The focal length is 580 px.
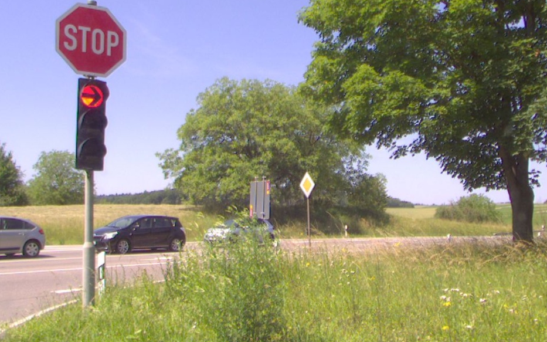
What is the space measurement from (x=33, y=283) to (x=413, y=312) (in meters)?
10.0

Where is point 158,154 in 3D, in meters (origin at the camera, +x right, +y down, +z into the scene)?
(-10.08, -1.35, 51.08)

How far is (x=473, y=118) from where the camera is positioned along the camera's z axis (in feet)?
45.2

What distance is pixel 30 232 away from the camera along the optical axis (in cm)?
2104

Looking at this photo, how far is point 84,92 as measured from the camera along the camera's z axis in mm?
7456

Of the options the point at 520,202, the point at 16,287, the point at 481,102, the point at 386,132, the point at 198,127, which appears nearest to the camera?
the point at 16,287

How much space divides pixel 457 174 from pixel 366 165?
139 feet

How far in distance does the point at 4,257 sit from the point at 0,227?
116cm

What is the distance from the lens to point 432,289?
694cm

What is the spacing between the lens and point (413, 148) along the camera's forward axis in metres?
13.8

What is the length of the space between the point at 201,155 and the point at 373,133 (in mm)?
37445

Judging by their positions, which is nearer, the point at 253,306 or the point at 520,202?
the point at 253,306

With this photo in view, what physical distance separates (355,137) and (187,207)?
4238 centimetres

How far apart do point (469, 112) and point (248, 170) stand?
34.7 m

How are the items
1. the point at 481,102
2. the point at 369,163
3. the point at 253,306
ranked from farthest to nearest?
1. the point at 369,163
2. the point at 481,102
3. the point at 253,306

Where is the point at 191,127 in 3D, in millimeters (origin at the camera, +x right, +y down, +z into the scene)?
(-7220, -3651, 51551)

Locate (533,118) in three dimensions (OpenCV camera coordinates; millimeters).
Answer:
(5790, -1127, 12708)

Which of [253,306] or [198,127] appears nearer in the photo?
[253,306]

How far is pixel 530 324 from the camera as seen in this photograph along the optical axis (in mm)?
6000

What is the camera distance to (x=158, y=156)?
51.2 metres

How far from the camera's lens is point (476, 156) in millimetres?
16487

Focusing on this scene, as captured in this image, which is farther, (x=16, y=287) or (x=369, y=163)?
(x=369, y=163)

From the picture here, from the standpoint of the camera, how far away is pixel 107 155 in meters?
7.44
